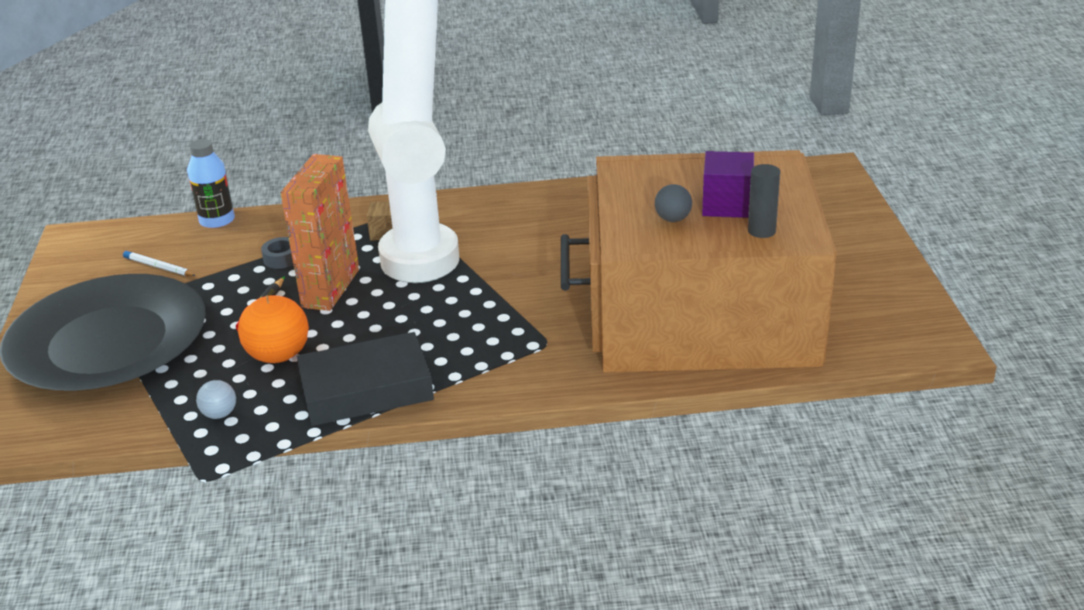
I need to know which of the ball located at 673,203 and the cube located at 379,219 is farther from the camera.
The cube.
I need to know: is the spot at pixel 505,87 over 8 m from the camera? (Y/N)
N.
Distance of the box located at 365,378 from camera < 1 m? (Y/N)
N.
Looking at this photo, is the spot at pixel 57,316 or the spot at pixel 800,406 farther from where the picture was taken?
The spot at pixel 800,406.
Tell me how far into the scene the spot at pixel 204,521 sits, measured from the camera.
Approx. 2.34 m.
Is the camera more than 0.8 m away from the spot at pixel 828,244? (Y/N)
Y.
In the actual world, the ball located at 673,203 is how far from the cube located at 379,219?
Approx. 0.47 m.
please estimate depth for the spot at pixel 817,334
Approx. 1.43 m.
